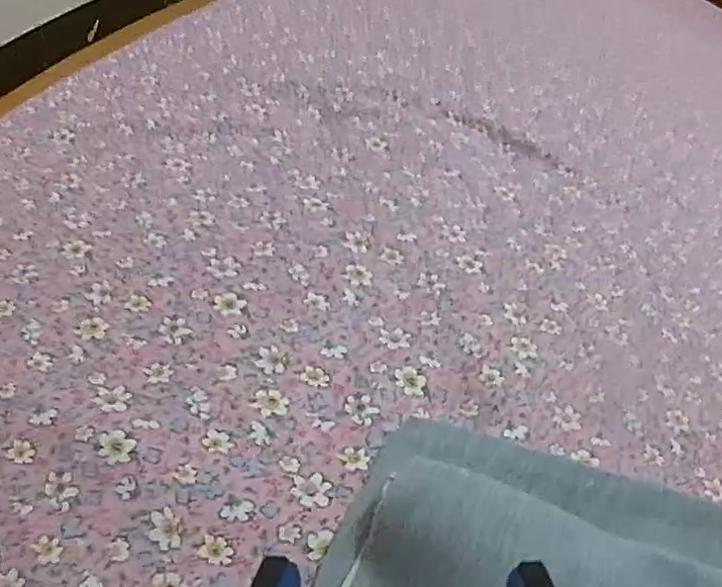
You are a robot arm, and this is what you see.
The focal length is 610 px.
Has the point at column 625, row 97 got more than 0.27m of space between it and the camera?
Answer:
Yes
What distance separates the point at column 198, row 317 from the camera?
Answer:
0.244m
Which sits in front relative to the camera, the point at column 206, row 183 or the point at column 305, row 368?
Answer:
The point at column 305, row 368
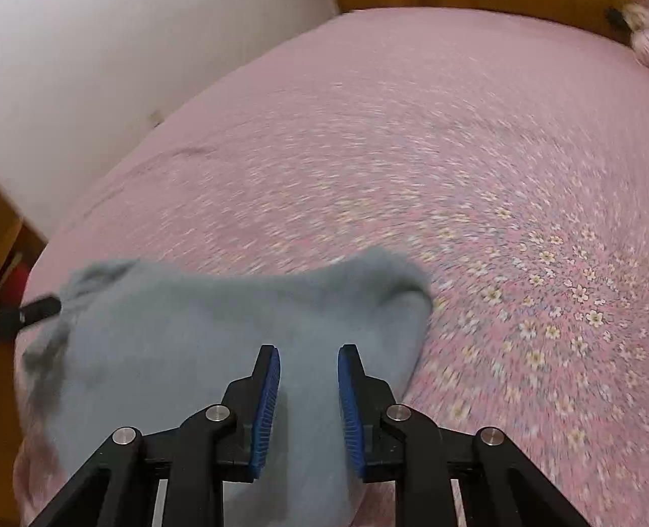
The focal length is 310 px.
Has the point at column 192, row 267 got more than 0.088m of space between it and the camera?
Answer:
Yes
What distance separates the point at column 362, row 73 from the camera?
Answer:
0.374m
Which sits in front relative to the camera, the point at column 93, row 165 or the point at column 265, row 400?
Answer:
The point at column 265, row 400
